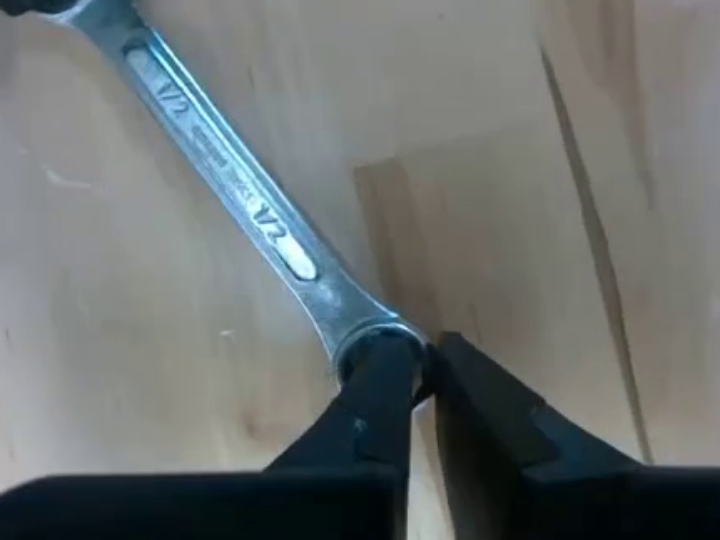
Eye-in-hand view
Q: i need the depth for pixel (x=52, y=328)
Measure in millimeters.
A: 102 mm from the camera.
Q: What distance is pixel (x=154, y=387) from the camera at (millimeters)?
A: Roughly 102 mm from the viewpoint.
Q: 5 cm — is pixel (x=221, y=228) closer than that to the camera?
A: Nope
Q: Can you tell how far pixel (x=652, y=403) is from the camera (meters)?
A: 0.10 m.
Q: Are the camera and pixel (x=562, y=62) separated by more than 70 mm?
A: Yep
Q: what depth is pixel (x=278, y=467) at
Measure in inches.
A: About 2 in from the camera.
